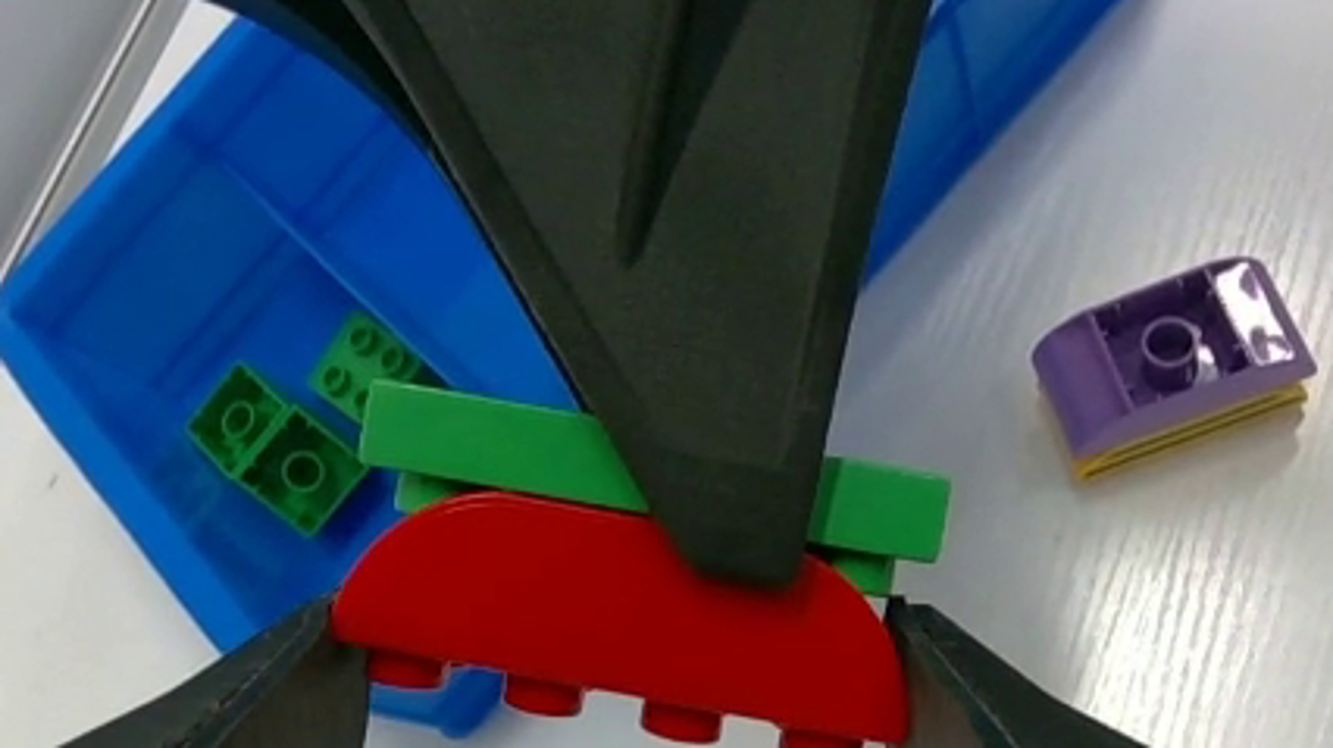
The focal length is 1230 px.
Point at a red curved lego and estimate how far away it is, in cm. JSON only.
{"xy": [539, 589], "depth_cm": 13.0}
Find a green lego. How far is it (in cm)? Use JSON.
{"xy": [367, 355], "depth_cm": 40.9}
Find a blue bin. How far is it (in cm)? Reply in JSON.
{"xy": [270, 211], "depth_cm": 39.7}
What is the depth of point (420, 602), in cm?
13.1
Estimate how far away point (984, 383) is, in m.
0.358
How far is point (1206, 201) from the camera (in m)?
0.352
